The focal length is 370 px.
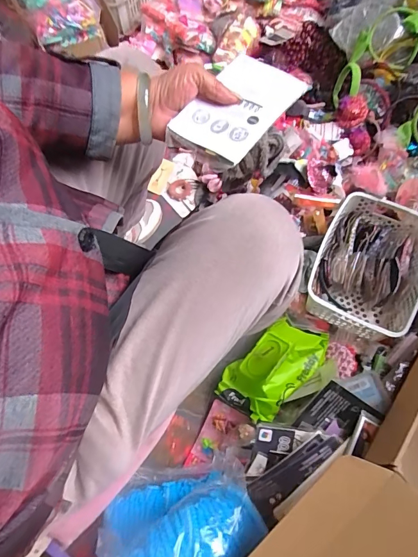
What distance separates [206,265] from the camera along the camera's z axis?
0.340 meters

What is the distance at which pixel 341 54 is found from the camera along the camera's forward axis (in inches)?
38.88

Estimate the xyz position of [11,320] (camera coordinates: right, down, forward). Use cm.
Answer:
(-10.6, 2.3, 19.8)

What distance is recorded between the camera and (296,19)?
111.4cm

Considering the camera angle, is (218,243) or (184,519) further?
(184,519)

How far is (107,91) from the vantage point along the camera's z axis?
0.379m

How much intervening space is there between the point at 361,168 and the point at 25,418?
84.6cm

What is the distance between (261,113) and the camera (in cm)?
40.4

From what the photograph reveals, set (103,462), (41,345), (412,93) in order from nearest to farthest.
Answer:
(41,345) < (103,462) < (412,93)

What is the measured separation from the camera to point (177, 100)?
0.402 meters

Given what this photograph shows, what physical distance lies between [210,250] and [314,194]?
542 mm

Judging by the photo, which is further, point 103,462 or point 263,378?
point 263,378

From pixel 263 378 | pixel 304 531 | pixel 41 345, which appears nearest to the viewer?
pixel 41 345

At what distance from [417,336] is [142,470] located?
542mm

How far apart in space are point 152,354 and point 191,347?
3.6 cm

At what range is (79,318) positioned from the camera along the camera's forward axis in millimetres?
234

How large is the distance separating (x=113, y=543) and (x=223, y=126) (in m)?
0.552

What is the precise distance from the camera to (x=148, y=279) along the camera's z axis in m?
0.362

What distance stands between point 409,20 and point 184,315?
88.2cm

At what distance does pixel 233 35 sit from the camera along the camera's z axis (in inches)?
42.37

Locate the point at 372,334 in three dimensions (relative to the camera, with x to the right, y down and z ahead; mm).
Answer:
(321, 110, 730)

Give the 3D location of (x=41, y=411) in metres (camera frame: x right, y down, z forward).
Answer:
(-0.090, 0.071, 0.199)

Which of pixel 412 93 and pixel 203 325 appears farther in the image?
pixel 412 93
